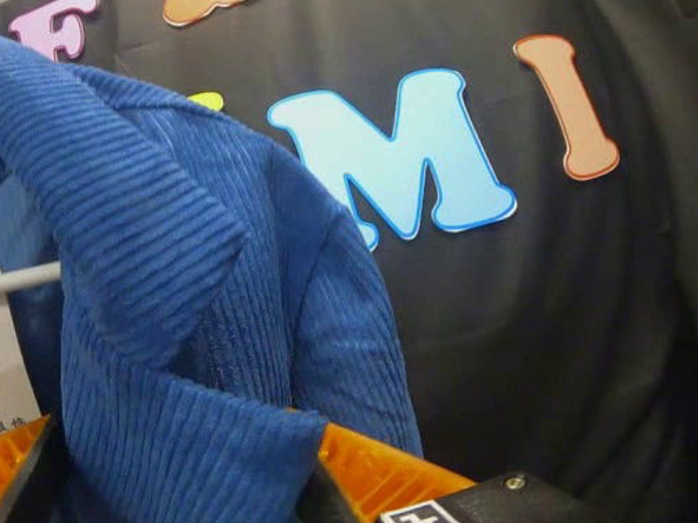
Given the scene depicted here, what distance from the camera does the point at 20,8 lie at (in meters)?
0.750

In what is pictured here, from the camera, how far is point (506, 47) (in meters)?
0.684

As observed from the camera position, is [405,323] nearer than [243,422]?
No

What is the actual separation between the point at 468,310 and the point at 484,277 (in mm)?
58

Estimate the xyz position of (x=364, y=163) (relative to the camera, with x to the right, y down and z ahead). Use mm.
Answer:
(30, -164, 669)

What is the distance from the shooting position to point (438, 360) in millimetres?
658

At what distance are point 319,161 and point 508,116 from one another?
1.095ft

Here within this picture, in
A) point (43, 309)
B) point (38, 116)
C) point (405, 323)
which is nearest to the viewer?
point (38, 116)

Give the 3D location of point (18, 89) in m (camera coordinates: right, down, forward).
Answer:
(-0.088, -0.056, 0.089)

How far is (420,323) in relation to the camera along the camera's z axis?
65.7 centimetres

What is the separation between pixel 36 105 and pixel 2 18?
48.97 inches

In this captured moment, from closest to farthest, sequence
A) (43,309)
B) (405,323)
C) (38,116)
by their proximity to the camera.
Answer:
(38,116)
(43,309)
(405,323)

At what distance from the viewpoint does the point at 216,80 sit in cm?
71.2

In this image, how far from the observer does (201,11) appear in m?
0.736

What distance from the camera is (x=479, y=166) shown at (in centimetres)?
66.2

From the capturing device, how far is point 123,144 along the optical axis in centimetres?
10.2

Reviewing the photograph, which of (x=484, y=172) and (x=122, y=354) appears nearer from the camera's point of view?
(x=122, y=354)

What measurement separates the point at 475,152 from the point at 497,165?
42 millimetres

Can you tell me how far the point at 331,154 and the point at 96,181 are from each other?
23.75 inches

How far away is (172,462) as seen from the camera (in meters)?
0.102

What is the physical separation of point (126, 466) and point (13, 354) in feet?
0.227

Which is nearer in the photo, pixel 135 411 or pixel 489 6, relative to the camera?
pixel 135 411

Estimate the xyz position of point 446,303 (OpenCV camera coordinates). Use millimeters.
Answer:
(150, 71, 658)
